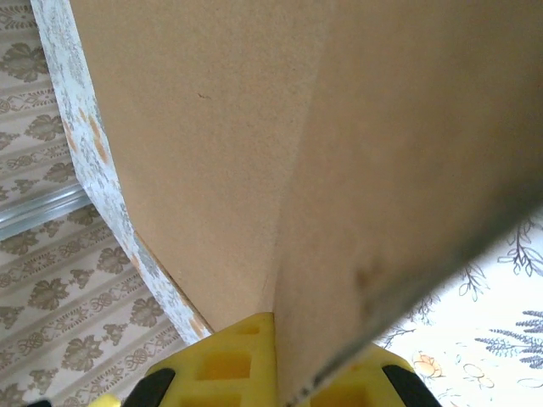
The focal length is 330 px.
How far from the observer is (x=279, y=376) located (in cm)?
6.1

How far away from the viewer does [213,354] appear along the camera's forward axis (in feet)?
0.23

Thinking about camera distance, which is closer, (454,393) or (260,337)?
(260,337)

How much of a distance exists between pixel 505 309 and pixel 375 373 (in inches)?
3.98

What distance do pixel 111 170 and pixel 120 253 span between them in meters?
0.34

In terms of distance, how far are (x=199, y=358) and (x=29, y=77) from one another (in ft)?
2.00

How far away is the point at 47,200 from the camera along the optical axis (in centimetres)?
73.4

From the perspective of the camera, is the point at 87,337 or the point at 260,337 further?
the point at 87,337

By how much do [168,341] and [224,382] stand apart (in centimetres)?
72.4

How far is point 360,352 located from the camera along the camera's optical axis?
0.07 meters

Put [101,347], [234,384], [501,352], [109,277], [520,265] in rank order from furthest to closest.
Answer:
[109,277]
[101,347]
[501,352]
[520,265]
[234,384]

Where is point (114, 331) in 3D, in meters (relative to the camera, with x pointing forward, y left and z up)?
(0.677, 0.329, -0.264)

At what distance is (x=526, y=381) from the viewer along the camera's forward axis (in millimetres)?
137

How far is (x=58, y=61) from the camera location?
0.44 m

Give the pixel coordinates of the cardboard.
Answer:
[213,153]

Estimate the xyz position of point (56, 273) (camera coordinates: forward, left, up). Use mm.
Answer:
(694, 461, -149)

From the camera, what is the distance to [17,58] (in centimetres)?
47.3

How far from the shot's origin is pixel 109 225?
2.220 ft
